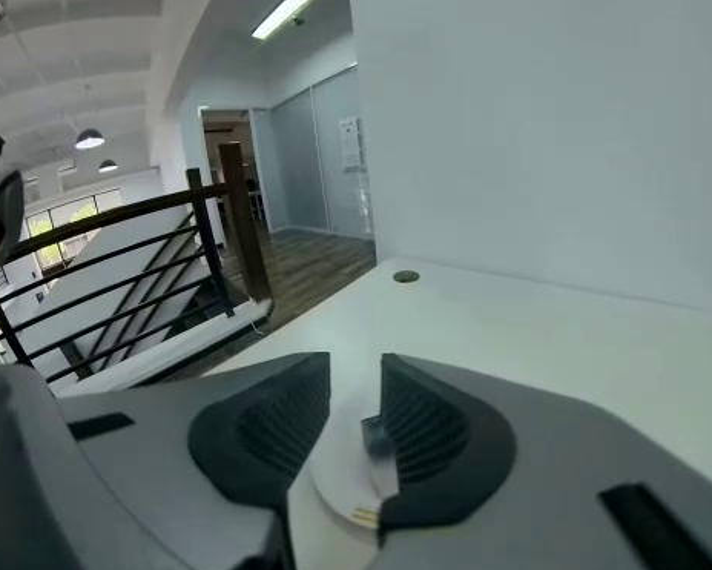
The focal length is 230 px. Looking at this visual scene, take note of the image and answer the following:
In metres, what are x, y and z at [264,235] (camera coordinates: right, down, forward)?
(-2.023, -1.040, 4.800)

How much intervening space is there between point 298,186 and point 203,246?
134.05 inches

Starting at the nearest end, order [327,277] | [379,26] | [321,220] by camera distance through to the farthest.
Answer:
[379,26] < [327,277] < [321,220]

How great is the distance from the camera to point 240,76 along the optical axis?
303.8cm

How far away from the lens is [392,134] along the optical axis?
0.514 metres

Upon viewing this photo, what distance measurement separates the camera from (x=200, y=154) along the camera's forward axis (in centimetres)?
327.8

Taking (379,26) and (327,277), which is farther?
(327,277)

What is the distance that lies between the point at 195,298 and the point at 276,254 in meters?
1.643

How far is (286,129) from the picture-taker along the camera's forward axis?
152.87 inches

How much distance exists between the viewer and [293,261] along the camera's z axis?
128.40 inches

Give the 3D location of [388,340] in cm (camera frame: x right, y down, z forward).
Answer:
(5.2, 8.9, 37.2)

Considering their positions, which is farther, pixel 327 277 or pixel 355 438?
pixel 327 277

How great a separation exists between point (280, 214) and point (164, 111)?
3147 mm

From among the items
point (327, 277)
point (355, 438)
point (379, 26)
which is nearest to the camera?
point (355, 438)

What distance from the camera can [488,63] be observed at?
0.295 metres

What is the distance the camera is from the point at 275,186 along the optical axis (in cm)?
470.7

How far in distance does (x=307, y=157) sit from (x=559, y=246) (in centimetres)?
442.5

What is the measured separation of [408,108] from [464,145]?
0.170 meters

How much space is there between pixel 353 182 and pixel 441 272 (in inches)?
134.97

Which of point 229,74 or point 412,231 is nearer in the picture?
point 412,231

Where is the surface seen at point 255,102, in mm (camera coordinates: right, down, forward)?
(-2080, -3607, 3519)

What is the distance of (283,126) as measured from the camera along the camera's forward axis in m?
3.898

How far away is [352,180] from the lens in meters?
3.529
